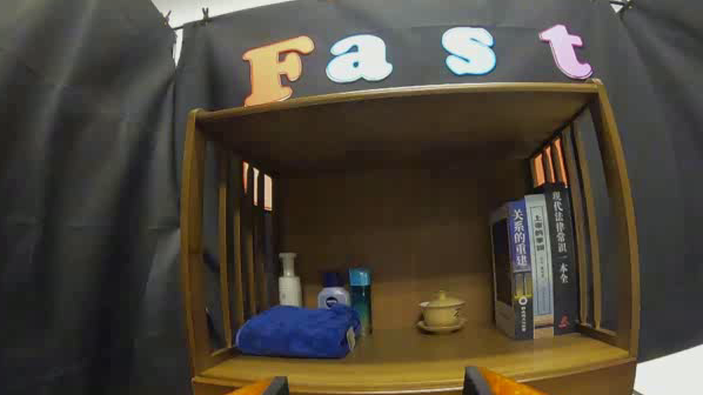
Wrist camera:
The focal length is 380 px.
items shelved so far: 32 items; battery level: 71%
(1) Depth to the small blue-capped bottle located at (333, 293), please. Roughly is fine.
Solution: 0.83 metres
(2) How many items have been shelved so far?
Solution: 32 items
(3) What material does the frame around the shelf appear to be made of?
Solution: Brown wood
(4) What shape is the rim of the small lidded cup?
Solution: Round
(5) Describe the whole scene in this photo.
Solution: An open wooden cabinet stands in front of dark hanging fabric, with large decorative letters spelling "Fast" above it. Inside are a folded blue cloth, a few bottles, a small lidded cup on a saucer, and three upright books. The tips of a gripper show at the bottom edge.
